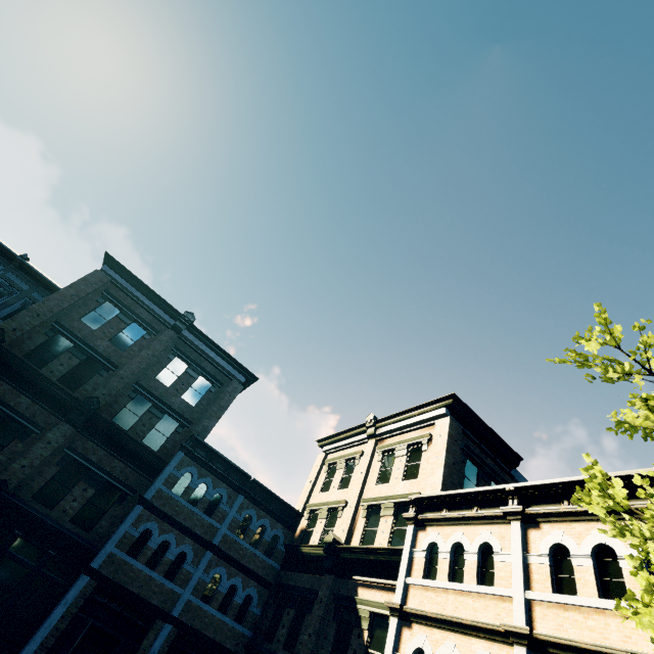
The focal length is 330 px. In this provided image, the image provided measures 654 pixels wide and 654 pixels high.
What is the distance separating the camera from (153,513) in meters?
15.2

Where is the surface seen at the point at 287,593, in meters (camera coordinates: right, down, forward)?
(-1.93, 13.05, 16.03)

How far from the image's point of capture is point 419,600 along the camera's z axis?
10211 millimetres

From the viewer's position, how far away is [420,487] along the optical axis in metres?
14.3

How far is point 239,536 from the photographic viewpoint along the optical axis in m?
17.1

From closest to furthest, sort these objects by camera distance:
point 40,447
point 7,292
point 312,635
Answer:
point 312,635 < point 40,447 < point 7,292

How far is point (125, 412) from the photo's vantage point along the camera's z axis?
56.0 ft

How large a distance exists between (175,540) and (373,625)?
9.51 metres

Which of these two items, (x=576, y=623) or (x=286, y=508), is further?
(x=286, y=508)

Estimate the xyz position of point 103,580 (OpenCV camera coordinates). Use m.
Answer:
(-9.08, 10.33, 13.30)

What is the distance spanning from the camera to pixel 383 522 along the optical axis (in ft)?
47.6

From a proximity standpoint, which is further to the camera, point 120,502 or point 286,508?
point 286,508

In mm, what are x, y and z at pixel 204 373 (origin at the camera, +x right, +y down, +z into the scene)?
(-7550, 2875, 20219)

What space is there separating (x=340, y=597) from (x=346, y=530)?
269 centimetres

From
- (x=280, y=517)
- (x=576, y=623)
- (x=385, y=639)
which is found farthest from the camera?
(x=280, y=517)

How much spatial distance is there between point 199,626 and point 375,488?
32.0ft

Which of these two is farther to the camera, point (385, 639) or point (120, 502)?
point (120, 502)

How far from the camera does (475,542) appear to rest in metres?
10.1

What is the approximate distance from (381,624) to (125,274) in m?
21.1

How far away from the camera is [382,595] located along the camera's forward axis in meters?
12.1

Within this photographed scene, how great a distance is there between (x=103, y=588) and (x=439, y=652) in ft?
42.8

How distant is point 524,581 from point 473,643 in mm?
2048

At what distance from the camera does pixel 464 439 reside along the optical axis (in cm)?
1594
